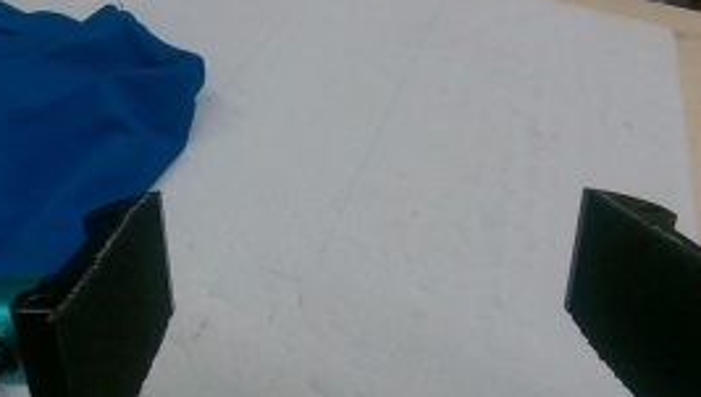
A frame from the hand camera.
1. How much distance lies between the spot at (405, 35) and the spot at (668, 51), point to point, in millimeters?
around 133 millimeters
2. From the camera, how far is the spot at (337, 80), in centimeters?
around 26.0 centimeters
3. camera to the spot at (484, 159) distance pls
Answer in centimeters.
around 22.8 centimeters
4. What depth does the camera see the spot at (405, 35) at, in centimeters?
around 29.2 centimeters
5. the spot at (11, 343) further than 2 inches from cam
yes
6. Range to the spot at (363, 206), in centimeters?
around 20.5 centimeters
